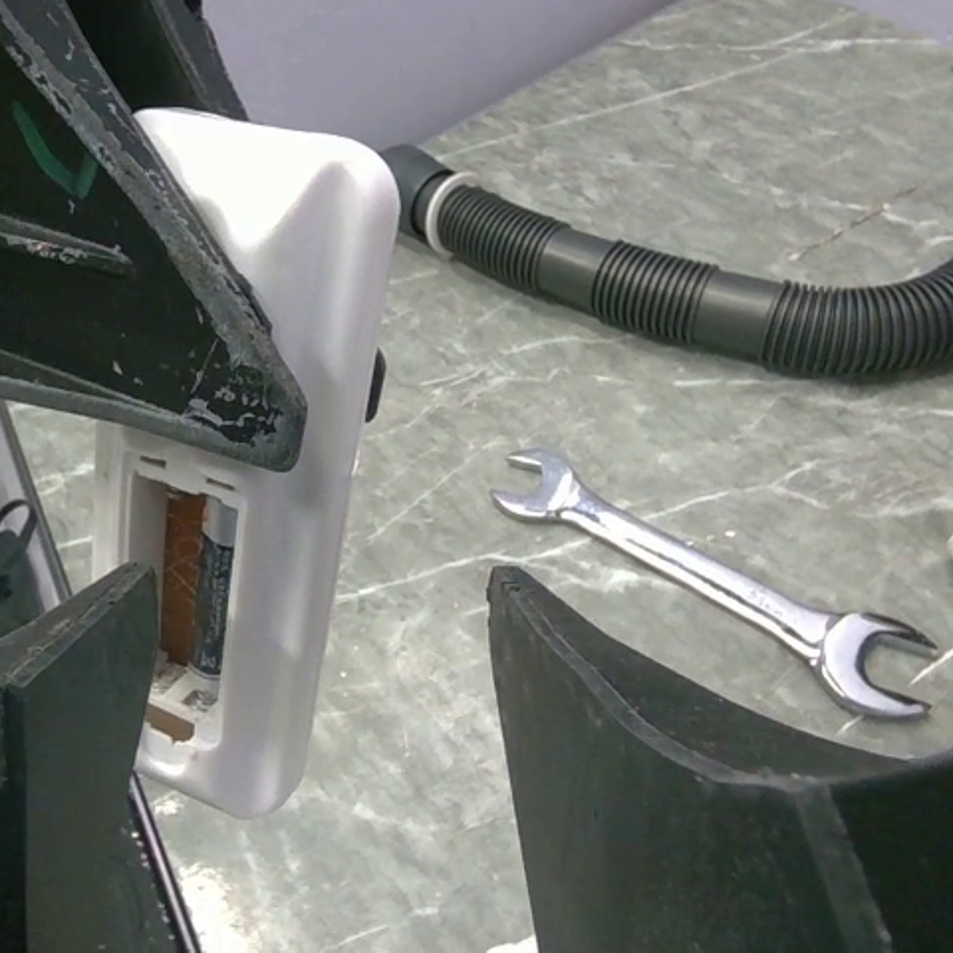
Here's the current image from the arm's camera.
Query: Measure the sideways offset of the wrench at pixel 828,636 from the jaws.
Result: Right by 220 mm.
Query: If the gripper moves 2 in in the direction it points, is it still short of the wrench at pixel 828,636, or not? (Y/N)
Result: Y.
